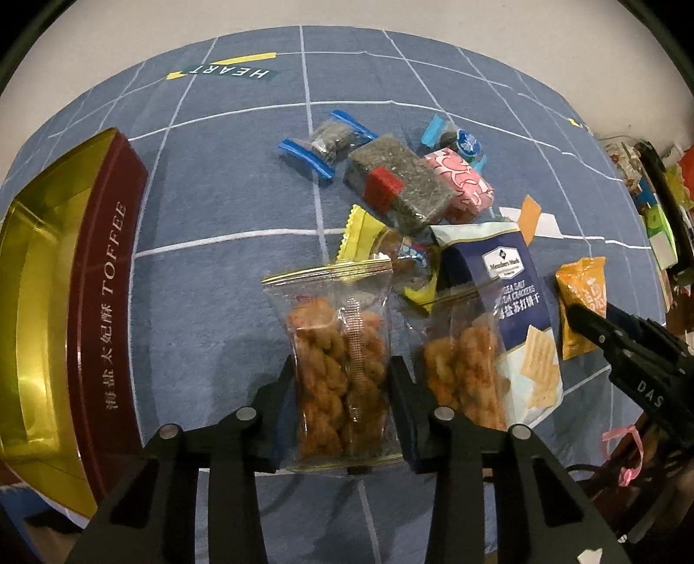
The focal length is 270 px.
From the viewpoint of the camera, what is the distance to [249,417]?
2.92 inches

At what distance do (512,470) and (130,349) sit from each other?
18.4 cm

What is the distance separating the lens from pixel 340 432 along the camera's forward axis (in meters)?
0.097

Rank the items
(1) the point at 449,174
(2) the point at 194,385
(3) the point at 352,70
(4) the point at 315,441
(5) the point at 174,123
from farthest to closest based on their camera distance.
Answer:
(3) the point at 352,70
(5) the point at 174,123
(1) the point at 449,174
(2) the point at 194,385
(4) the point at 315,441

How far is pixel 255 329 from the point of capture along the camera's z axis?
0.421ft

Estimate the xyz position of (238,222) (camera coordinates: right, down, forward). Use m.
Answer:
(-0.063, -0.042, 0.143)

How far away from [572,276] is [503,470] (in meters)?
0.163

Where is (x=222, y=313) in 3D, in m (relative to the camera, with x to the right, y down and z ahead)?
(-0.064, 0.009, 0.128)

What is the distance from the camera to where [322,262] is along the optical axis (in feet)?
0.462

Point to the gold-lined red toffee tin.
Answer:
[102,304]

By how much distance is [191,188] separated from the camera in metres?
0.146

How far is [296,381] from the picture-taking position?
3.94 inches

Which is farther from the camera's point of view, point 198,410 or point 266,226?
point 266,226

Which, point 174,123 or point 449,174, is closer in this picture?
point 449,174

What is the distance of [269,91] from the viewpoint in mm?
180

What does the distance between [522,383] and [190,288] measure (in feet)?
0.597

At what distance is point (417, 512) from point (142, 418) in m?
0.163

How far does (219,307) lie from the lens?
12.9 centimetres
